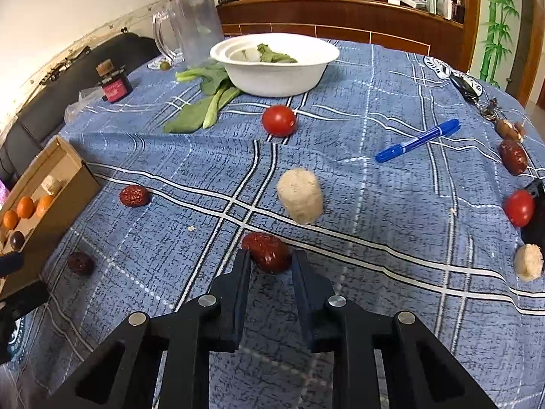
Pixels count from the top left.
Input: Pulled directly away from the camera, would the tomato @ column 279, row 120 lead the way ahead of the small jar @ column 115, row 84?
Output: no
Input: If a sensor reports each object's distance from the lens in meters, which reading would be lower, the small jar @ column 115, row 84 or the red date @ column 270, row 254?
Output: the red date
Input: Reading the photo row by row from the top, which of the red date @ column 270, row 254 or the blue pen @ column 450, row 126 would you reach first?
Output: the blue pen
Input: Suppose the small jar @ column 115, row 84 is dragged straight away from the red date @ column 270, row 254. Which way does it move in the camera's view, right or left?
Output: left
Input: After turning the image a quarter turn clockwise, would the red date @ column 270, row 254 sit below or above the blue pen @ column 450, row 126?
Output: above
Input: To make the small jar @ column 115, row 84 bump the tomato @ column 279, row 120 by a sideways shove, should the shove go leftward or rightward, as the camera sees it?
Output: rightward
